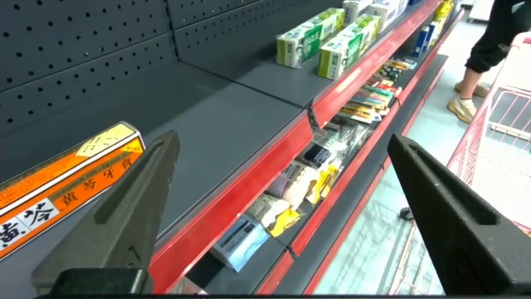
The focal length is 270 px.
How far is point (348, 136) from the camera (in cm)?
94.3
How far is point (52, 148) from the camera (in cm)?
36.7
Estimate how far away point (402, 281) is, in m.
1.14
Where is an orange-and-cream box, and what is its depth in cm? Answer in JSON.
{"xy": [61, 187], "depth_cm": 26.4}
